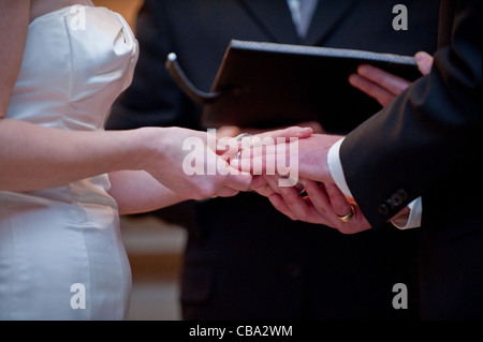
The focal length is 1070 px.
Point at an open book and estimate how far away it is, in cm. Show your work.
Location: (289, 85)
Endpoints: (184, 89), (420, 76)
Span in pixels = √((420 − 184)² + (89 − 76)²) = 236 px
True span ≈ 36.0 cm
Depth = focal length × true span ÷ span in pixels = 1070 × 36.0 ÷ 236 = 163.2 cm
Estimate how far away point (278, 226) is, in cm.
191.2
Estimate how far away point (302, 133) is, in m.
1.579
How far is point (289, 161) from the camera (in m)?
1.566
